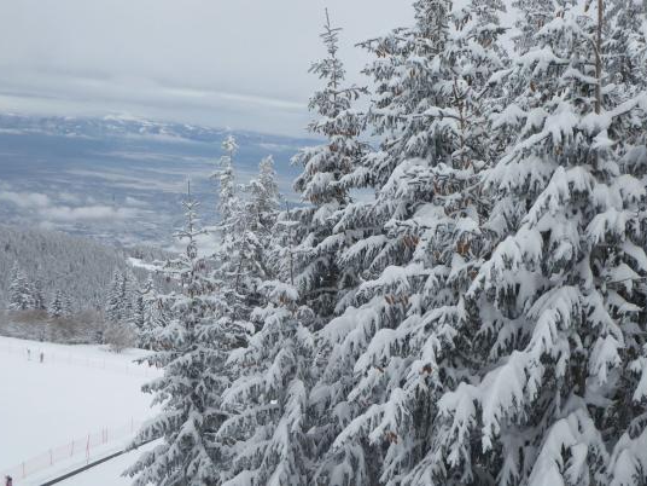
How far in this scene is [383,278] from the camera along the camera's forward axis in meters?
8.61

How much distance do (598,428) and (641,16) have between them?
39.3 feet

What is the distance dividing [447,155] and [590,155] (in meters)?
4.10

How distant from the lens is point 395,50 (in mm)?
11447

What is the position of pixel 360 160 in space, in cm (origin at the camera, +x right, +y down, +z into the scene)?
(86, -193, 1366)

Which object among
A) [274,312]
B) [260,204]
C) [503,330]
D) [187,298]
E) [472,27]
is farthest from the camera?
[260,204]

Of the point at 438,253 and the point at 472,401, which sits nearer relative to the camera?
the point at 472,401

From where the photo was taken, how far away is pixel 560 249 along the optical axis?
21.7 feet

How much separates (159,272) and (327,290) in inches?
254

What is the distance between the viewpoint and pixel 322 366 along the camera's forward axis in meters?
13.4

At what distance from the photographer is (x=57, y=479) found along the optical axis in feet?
102

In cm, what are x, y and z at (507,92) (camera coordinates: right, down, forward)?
(303, -248, 952)

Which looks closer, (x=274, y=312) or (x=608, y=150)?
(x=608, y=150)

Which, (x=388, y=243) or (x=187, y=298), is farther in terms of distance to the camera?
(x=187, y=298)

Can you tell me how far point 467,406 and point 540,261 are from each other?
202 cm

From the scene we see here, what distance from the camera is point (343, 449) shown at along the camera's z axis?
1202 cm

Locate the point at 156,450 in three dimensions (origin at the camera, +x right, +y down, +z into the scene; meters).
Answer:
(-5.05, 6.26, 17.88)

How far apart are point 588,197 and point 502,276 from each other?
140 cm

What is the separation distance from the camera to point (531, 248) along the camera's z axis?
6.73 meters

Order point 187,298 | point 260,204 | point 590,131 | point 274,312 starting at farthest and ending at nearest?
point 260,204
point 187,298
point 274,312
point 590,131

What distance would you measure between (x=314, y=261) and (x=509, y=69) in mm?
7111

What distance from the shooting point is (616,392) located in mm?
7676

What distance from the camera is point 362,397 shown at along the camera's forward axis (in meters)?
9.51
